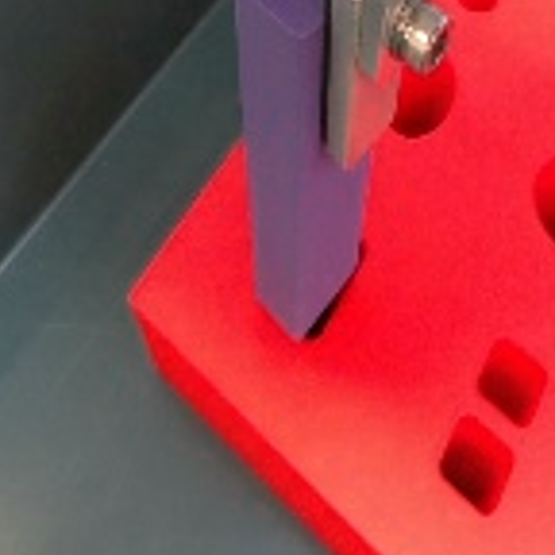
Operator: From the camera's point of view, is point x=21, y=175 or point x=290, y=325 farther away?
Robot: Point x=21, y=175
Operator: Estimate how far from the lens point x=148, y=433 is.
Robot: 245 mm
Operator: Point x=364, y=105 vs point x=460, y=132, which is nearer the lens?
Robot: Point x=364, y=105
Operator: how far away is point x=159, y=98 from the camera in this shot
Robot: 306 mm
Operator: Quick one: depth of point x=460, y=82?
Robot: 242 mm
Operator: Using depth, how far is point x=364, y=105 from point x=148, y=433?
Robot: 154 mm
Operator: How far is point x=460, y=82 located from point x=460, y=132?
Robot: 20 mm
